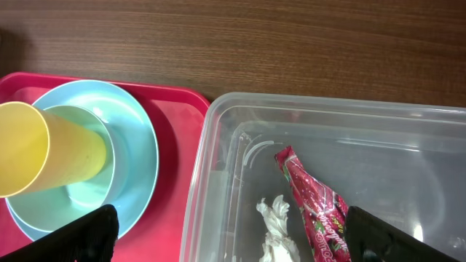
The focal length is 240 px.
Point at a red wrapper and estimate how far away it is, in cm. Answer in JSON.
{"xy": [322, 206], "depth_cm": 21.3}
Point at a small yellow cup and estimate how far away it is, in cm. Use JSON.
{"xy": [52, 151], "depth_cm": 18.0}
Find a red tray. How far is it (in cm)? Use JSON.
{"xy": [175, 105], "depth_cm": 26.5}
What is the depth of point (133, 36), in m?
0.292
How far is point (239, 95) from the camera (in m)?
0.153
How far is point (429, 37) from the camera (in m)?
0.243
